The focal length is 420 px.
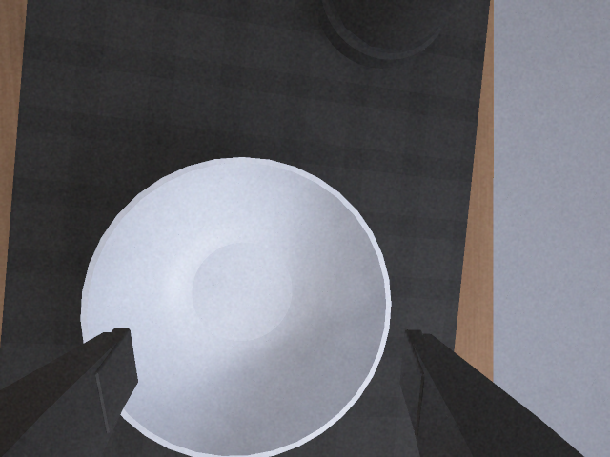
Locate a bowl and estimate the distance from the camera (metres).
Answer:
(240, 307), 0.281 metres

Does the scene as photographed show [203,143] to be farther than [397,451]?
No

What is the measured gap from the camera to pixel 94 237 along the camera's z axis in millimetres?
268

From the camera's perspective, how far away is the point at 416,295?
1.003 ft

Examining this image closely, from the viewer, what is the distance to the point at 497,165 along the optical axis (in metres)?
1.098

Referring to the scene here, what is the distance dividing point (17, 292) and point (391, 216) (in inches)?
9.76

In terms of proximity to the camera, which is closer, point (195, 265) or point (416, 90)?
point (195, 265)

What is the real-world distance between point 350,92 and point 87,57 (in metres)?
0.170

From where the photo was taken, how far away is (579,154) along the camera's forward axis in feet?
3.732

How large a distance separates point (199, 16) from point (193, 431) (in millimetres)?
255

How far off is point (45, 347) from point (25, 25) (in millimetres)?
199

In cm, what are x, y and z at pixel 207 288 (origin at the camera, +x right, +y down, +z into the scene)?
(-6.4, 3.9, 27.7)

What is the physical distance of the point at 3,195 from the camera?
0.849ft

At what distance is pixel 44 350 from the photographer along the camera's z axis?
266 millimetres

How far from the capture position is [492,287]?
0.316 metres

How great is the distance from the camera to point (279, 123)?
0.934 ft

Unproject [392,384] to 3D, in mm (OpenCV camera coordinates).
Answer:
(63, 113, 305)

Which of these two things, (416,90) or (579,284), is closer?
(416,90)
